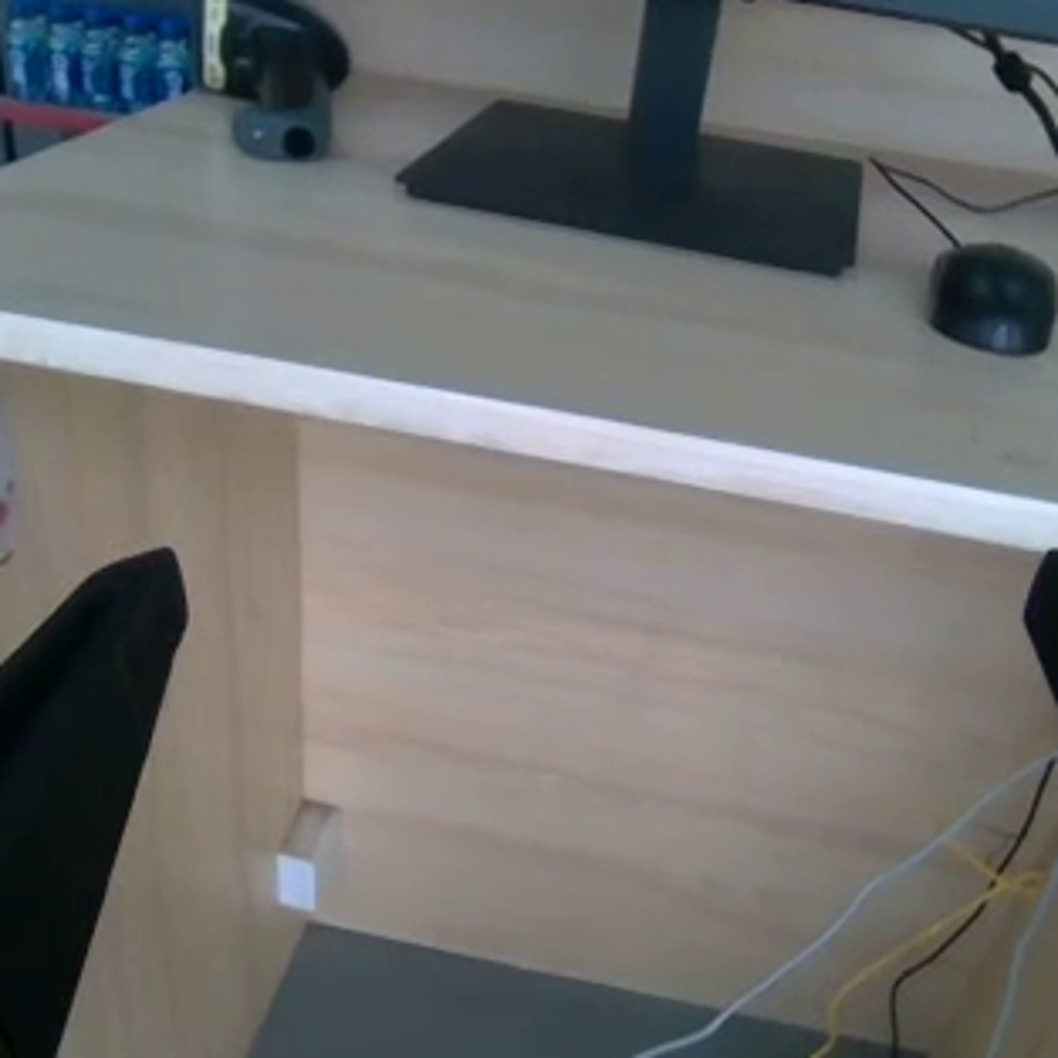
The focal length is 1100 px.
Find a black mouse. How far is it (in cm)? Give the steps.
Position in the image: (995, 289)
Endpoints: (934, 299), (1056, 299)
Apparent size = 1056 − 934 = 122 px
True size ≈ 4.9 cm
Distance from the camera = focal length × true size / apparent size = 1100 × 4.9 / 122 = 44.2 cm
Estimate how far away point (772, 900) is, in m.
1.08
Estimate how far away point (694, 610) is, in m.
0.89
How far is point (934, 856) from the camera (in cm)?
100.8
